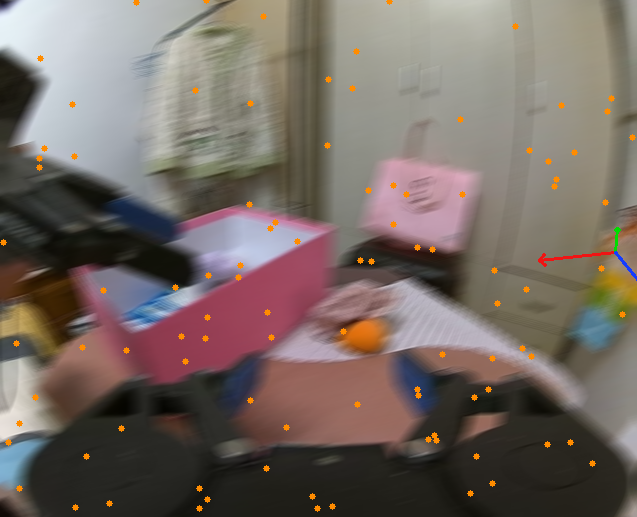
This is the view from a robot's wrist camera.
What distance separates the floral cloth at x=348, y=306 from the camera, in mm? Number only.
345
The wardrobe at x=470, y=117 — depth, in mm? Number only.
841
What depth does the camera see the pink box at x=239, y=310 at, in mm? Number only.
296
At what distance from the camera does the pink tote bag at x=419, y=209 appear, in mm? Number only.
914
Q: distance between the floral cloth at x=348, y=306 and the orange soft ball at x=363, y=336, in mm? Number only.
38
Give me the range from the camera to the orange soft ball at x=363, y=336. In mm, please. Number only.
341
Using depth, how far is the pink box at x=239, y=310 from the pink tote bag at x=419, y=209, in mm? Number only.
755
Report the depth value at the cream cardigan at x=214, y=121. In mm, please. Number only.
1072
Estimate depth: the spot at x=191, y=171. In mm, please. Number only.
1079
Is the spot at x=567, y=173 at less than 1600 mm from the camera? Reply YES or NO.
YES
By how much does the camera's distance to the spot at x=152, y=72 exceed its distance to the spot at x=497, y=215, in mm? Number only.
261
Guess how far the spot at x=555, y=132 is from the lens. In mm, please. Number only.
707
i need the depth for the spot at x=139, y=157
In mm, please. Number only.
1435
